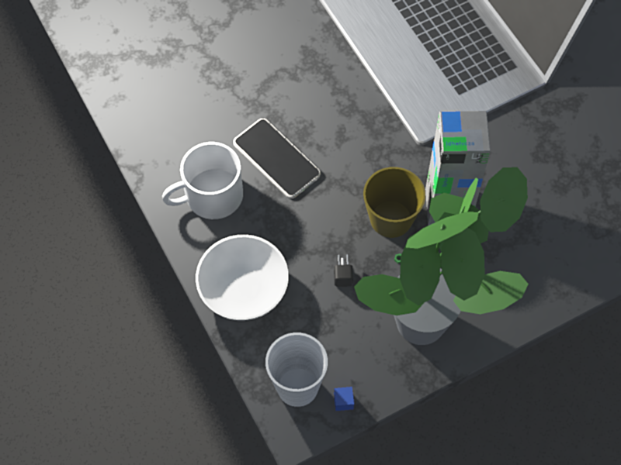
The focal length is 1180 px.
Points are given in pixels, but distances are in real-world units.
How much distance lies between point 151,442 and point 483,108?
0.985 m

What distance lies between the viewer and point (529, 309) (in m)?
1.745

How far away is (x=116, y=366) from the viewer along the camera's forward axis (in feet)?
7.981

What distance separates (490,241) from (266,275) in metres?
0.345

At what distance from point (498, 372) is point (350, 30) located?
847 mm

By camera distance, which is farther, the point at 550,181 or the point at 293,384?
the point at 550,181

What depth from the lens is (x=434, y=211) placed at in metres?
1.614

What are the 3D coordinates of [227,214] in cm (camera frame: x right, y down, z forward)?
(-12.7, -2.8, 181.0)

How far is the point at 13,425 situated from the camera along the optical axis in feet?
7.803

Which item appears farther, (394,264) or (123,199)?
(123,199)

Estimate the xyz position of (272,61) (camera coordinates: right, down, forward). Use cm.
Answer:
(-6.3, -28.1, 193.8)

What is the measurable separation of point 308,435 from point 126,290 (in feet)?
3.100

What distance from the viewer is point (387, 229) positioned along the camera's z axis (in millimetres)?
1759

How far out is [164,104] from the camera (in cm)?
190.3

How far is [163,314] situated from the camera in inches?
97.77

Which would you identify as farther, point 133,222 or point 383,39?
point 133,222

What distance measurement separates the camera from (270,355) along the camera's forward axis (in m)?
1.610
